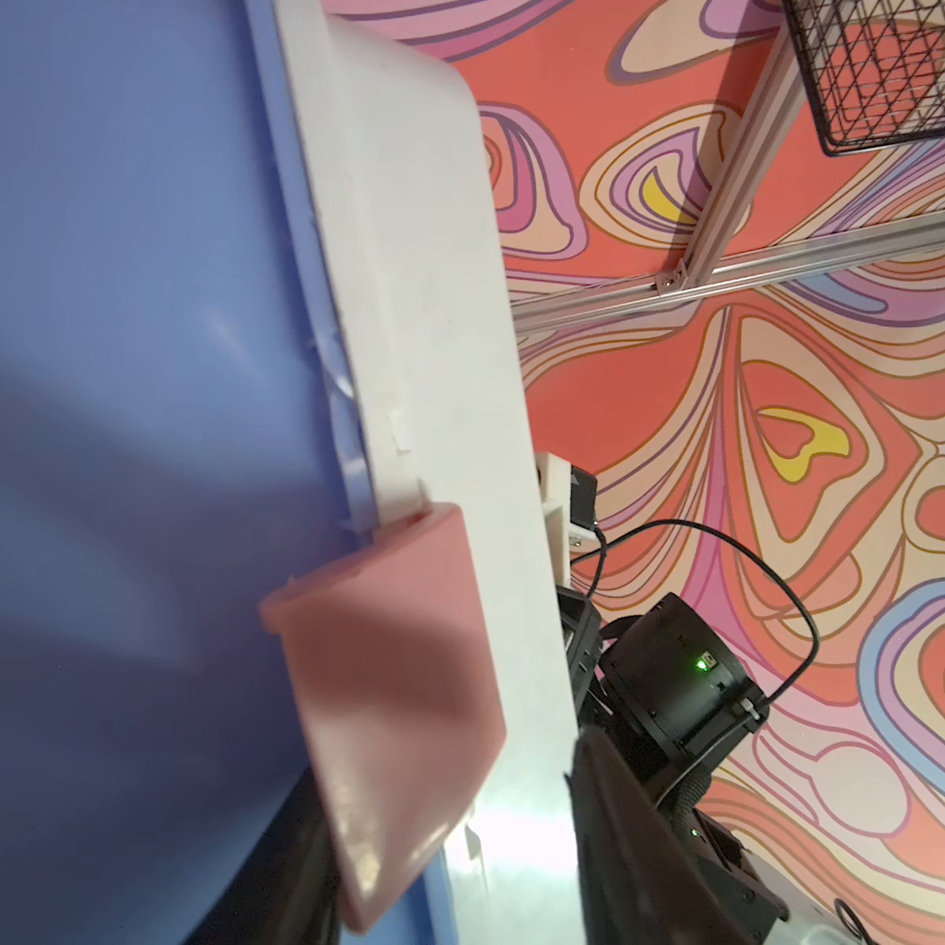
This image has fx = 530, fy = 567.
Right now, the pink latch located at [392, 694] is 2.0 centimeters from the gripper tips.
